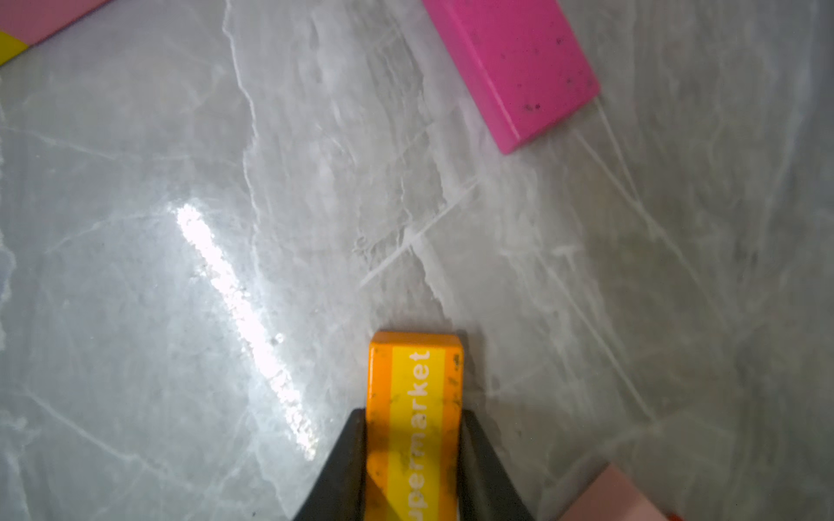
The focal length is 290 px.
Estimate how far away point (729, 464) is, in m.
0.103
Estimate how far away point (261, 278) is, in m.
0.098
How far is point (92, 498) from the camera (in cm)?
10.0
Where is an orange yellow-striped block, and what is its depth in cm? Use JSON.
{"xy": [415, 367], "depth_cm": 8.5}
